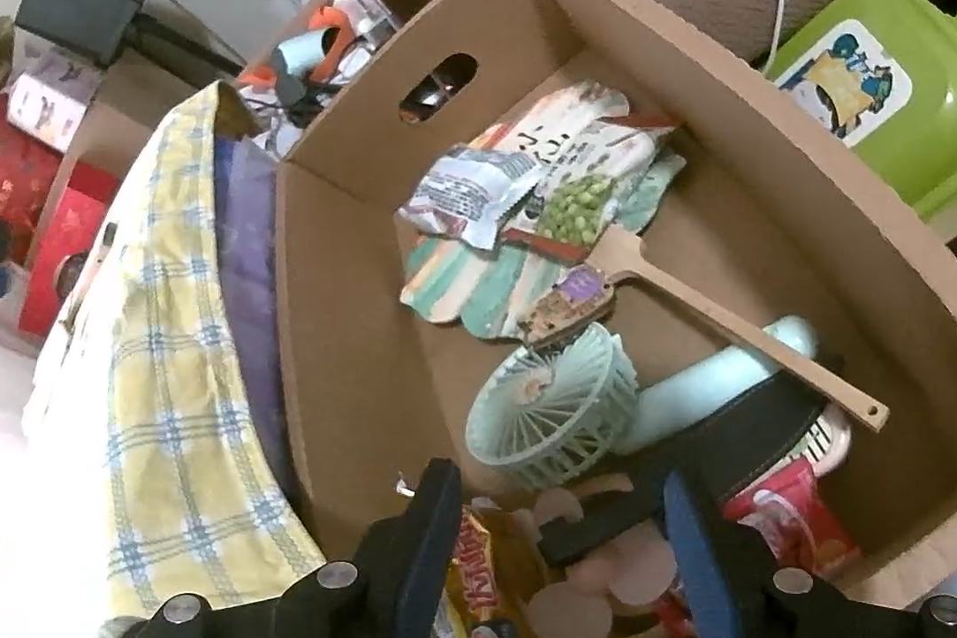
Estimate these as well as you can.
[request] Can you see the handheld fan? (yes/no)
[reply] Yes.
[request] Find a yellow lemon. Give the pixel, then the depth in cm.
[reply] Not found.
